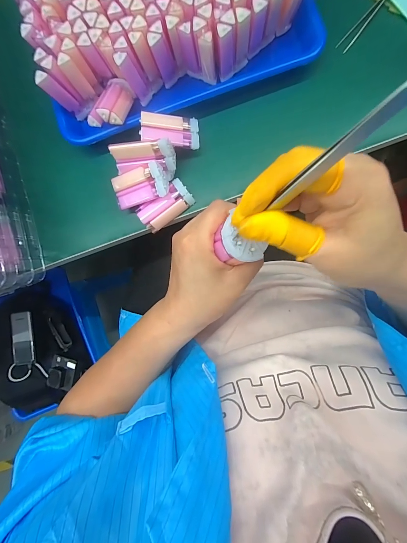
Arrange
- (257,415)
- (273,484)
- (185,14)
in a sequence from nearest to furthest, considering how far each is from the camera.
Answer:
(273,484) < (257,415) < (185,14)

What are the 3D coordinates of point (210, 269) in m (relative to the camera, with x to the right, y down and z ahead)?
(0.006, -0.002, 0.207)

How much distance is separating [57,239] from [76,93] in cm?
19.3

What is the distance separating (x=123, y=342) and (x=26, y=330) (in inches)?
20.97

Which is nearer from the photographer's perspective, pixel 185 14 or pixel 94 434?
pixel 94 434

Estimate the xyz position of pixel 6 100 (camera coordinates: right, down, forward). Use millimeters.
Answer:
(-275, -241, 357)

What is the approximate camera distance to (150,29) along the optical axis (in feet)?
0.823

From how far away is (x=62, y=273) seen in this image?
66.6 cm

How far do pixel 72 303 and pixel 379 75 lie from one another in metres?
0.735

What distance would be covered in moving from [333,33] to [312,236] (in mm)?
319

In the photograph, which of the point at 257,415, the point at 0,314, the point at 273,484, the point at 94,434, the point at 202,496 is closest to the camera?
the point at 202,496

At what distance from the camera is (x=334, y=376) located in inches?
7.70

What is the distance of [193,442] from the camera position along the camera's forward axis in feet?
0.528

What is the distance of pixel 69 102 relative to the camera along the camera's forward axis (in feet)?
1.001

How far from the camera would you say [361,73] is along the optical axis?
28.9 centimetres

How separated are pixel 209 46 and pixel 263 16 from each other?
64 millimetres

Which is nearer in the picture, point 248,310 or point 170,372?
point 170,372

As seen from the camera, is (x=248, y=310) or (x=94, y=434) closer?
(x=94, y=434)

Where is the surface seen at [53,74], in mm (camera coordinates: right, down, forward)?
(-159, -211, 269)

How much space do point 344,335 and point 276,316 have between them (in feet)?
0.237

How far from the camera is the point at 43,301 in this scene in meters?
0.683

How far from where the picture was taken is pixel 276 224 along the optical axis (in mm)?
141

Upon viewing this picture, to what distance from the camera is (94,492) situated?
0.154m
